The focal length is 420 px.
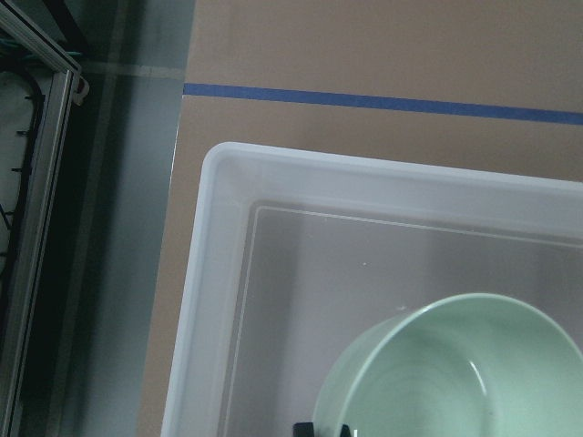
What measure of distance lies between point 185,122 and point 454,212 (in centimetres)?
21.6

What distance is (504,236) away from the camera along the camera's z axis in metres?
0.309

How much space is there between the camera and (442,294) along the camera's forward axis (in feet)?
1.006

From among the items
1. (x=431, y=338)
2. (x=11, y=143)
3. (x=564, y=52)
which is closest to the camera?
(x=431, y=338)

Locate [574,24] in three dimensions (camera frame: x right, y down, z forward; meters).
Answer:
(0.223, -0.155, 0.331)

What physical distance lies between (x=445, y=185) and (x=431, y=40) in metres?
0.161

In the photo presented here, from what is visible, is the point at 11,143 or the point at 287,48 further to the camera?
the point at 11,143

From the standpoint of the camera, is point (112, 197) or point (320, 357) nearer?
point (320, 357)

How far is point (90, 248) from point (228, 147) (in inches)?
42.75

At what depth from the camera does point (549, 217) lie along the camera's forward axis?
276 millimetres

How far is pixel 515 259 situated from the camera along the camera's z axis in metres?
0.307

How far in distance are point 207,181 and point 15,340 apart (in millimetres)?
1123

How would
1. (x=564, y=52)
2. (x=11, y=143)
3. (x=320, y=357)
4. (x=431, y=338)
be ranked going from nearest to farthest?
(x=431, y=338) < (x=320, y=357) < (x=564, y=52) < (x=11, y=143)

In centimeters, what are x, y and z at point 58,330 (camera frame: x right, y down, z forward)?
(-62.9, 29.7, 114.2)

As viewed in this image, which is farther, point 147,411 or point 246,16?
point 246,16

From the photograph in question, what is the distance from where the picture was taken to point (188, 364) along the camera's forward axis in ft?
0.746

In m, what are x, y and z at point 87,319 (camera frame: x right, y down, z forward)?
(-0.550, 0.265, 1.142)

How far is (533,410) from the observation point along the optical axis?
20.2 cm

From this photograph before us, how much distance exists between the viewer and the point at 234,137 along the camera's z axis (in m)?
0.334

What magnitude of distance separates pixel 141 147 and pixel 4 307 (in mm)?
544

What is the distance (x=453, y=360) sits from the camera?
0.232 meters

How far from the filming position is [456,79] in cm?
33.0

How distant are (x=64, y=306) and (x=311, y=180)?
1.119m
